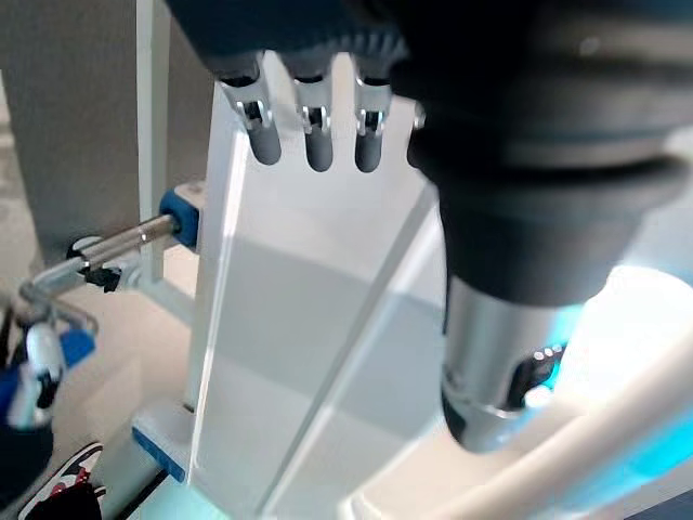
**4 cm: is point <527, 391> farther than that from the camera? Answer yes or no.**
Yes.

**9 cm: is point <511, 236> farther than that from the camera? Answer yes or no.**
No.

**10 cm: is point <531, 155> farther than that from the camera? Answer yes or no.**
No.

